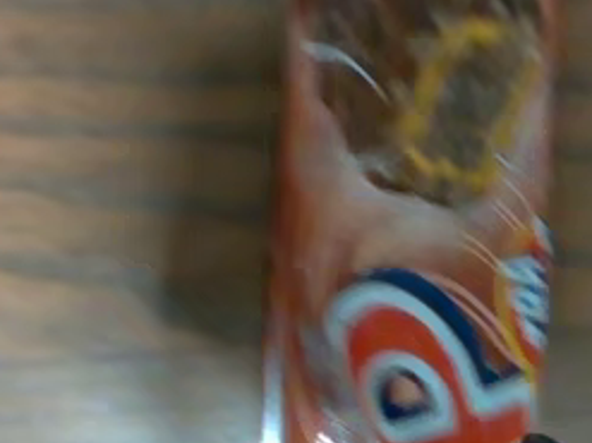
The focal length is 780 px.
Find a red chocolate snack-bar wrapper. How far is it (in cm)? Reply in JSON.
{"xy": [413, 252], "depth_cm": 11.0}
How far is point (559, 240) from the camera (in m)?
0.134
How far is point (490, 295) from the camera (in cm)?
10.9
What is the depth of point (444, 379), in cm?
10.9
